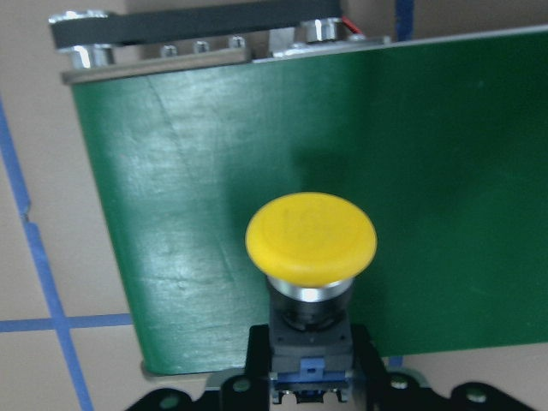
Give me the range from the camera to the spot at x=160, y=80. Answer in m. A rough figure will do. I'd say 0.16 metres.
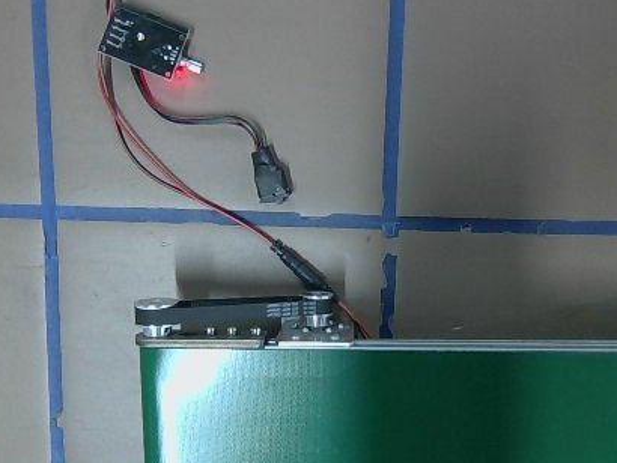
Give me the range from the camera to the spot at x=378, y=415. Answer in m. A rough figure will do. I'd say 0.42 metres.
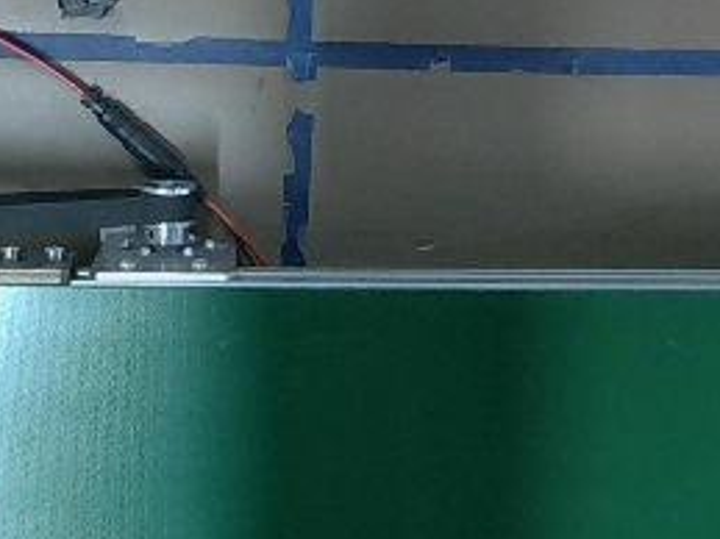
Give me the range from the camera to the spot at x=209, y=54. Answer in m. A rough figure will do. I'd say 0.48 metres.
